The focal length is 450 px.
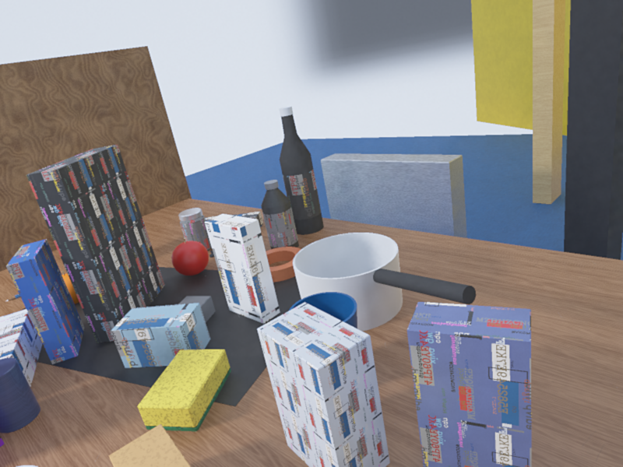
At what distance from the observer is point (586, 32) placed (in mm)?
1476

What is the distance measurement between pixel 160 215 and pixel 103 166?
0.716 m

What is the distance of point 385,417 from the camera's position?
515mm

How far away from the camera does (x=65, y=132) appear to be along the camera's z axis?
1.328 meters

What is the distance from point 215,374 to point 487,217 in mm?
2505

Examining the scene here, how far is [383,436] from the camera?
17.43 inches

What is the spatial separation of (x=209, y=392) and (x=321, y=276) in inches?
11.83

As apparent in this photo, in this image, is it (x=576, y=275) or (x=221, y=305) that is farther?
(x=221, y=305)

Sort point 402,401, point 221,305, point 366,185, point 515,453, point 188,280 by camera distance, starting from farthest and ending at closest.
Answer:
point 366,185 → point 188,280 → point 221,305 → point 402,401 → point 515,453

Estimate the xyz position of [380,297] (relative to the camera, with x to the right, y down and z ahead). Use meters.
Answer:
(0.103, 0.096, 0.669)

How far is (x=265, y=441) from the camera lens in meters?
0.514

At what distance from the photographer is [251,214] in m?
1.205

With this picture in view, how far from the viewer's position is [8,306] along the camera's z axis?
1.016m

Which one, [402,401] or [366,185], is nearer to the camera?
[402,401]

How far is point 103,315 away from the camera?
76.7 centimetres

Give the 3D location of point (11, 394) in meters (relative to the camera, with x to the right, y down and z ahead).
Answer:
(-0.400, 0.214, 0.597)

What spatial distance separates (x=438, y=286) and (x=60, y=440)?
51.8cm
